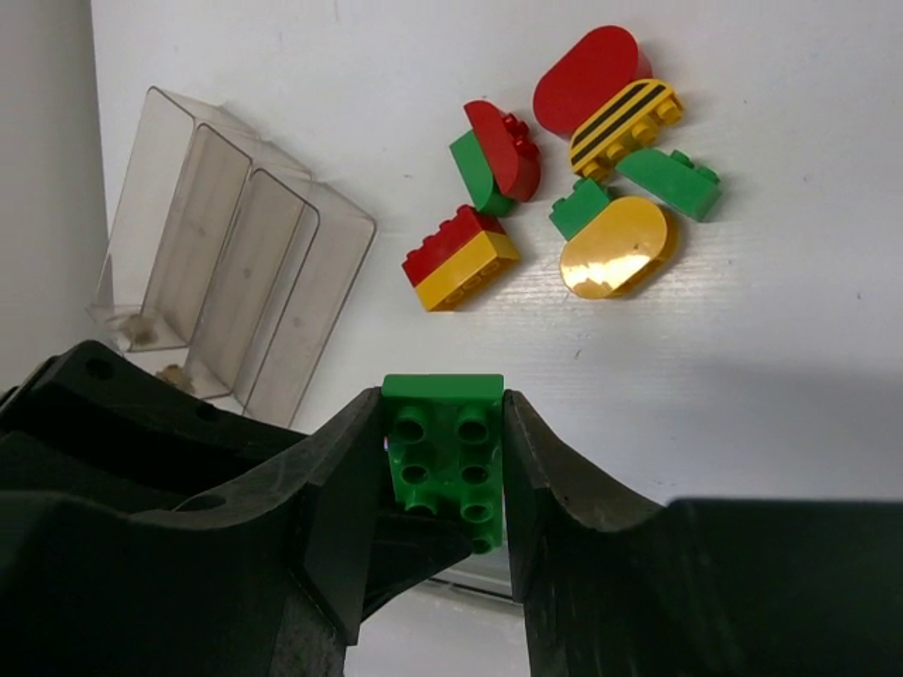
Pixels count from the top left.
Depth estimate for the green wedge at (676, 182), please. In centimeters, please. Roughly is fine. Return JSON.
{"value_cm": 28}
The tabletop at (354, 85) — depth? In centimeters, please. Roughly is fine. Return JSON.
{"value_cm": 42}
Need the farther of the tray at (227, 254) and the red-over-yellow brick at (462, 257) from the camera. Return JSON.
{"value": "tray"}
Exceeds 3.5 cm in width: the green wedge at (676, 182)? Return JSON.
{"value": false}
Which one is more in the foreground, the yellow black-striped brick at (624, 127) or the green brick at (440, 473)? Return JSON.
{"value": "green brick"}
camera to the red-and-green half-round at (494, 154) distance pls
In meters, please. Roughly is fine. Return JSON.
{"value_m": 0.33}
